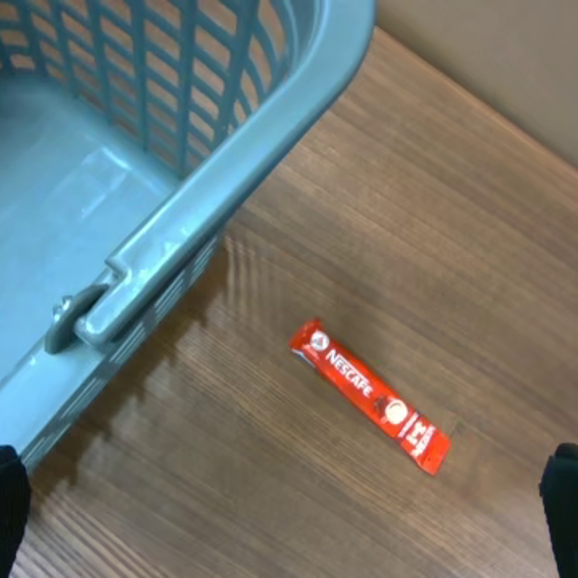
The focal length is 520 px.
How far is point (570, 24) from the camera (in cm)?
40.9
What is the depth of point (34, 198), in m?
0.395
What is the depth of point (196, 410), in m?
0.404
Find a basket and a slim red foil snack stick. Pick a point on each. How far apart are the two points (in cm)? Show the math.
Basket: pixel (28, 143), depth ≈ 40.3 cm
Slim red foil snack stick: pixel (424, 442), depth ≈ 41.8 cm
Gap across the image ≈ 39.2 cm
Depth gap = 41.8 - 40.3 = 1.5 cm
Straight-line distance = sqrt(gap across the image^2 + depth gap^2) = sqrt(39.2^2 + 1.5^2) = 39.2 cm
